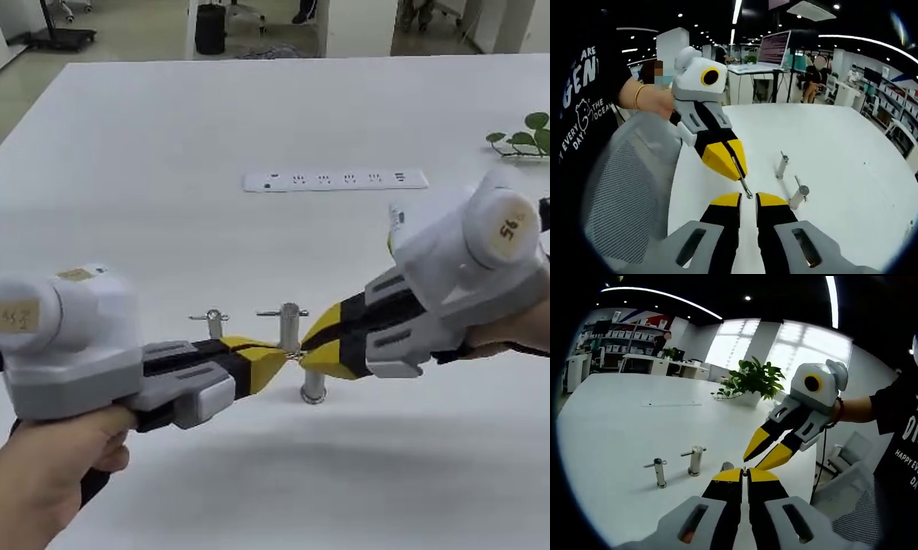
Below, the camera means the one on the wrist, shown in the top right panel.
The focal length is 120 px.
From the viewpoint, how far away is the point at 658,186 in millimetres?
239

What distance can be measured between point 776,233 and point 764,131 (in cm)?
36.1

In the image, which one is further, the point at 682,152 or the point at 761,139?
the point at 761,139

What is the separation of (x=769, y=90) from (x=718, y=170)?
92.35 inches

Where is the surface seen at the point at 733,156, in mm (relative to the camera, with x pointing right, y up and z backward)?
(-10, -20, -136)

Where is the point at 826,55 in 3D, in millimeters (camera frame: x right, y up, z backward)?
(3838, 3828, -3475)

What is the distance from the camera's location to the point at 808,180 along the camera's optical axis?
240 millimetres

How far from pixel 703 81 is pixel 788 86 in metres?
1.895

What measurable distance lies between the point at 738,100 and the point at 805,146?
6.490 feet

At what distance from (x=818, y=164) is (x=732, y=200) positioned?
285 mm

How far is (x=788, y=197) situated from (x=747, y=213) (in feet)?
0.292

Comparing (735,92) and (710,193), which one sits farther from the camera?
(735,92)

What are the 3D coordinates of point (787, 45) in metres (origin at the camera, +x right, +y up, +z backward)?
(0.231, 0.476, -0.446)

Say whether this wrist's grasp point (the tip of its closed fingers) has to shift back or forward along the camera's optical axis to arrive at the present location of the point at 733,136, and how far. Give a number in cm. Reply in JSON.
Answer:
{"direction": "forward", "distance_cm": 3.5}

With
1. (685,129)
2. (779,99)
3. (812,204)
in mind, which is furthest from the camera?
(779,99)

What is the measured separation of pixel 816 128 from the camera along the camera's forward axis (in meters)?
0.418

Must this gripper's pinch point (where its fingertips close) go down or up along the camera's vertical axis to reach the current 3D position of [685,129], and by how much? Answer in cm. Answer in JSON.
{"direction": "up", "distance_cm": 7.3}

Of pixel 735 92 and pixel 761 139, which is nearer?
pixel 761 139

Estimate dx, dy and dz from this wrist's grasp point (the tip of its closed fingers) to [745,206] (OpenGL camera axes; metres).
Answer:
(0.001, -0.065, -0.080)

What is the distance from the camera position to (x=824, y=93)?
1912 mm

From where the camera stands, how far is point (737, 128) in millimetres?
410

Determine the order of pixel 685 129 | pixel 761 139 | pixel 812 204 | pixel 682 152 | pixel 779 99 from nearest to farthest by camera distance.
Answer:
pixel 685 129
pixel 812 204
pixel 682 152
pixel 761 139
pixel 779 99

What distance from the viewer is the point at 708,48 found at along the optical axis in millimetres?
3817

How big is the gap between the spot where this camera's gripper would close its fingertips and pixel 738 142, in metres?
0.065

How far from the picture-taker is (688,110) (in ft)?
0.472

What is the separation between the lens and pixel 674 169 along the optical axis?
0.301 m

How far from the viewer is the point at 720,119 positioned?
6.70 inches
